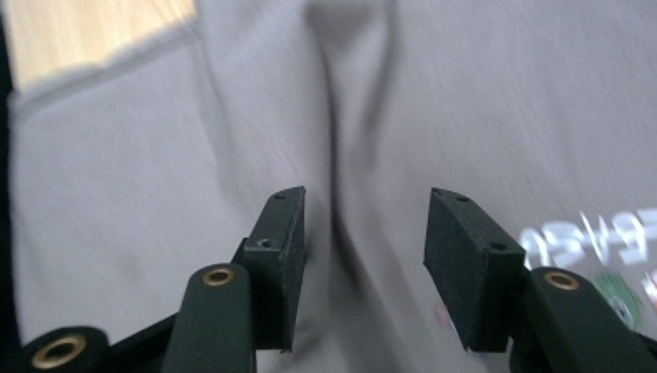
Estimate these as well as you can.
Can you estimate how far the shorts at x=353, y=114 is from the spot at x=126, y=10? 13.8 cm
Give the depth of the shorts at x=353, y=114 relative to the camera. 15.6 cm
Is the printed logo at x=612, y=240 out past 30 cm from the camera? No
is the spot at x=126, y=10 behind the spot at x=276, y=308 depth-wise Yes
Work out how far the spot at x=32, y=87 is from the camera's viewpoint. 17.9 cm
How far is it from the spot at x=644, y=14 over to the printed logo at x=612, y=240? 11.0 cm
